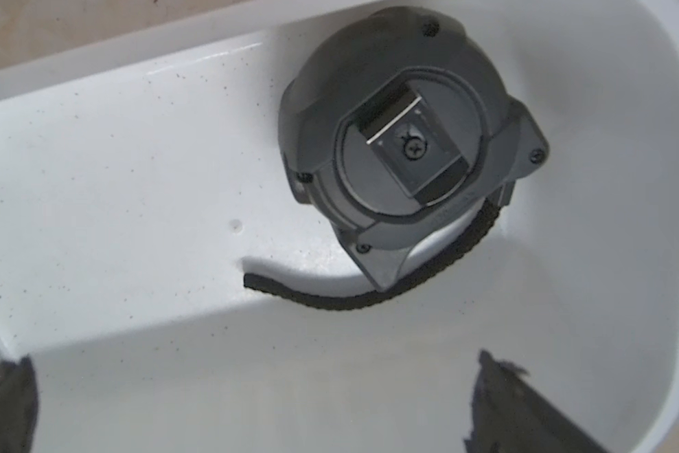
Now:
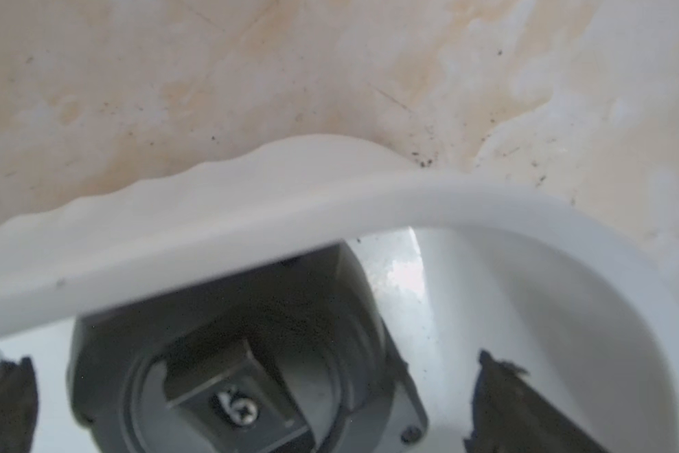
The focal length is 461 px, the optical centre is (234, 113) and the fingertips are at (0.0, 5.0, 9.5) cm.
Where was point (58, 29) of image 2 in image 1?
out of view
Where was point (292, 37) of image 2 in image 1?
out of view
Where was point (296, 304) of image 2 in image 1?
[442, 63]
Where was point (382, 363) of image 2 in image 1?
[508, 104]
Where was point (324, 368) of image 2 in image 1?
[468, 106]
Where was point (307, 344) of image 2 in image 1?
[454, 91]
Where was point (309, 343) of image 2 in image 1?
[455, 90]
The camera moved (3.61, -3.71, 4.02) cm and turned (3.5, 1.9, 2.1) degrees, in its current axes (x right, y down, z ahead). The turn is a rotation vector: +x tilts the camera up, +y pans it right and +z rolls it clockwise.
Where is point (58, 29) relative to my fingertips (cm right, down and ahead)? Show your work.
In image 1: out of view, so can't triangulate
Estimated depth: about 10.8 cm
Right of the camera = (x - centre x) * depth / focal length = (58 - 234) * 10.8 / 461 = -4.1 cm
Down from the camera = (y - centre y) * depth / focal length = (29 - 113) * 10.8 / 461 = -2.0 cm
From the fingertips = (right, down, depth) - fingertips = (-4.1, -2.0, 10.8) - (0.0, 5.0, 9.5) = (-4.1, -7.0, 1.3) cm
Between the fingers? no
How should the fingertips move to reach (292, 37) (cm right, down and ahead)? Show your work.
In image 1: out of view, so can't triangulate
Estimated depth: about 11.3 cm
Right of the camera = (x - centre x) * depth / focal length = (292 - 234) * 11.3 / 461 = 1.4 cm
Down from the camera = (y - centre y) * depth / focal length = (37 - 113) * 11.3 / 461 = -1.9 cm
From the fingertips = (right, down, depth) - fingertips = (1.4, -1.9, 11.3) - (0.0, 5.0, 9.5) = (1.4, -6.9, 1.8) cm
Between the fingers? no
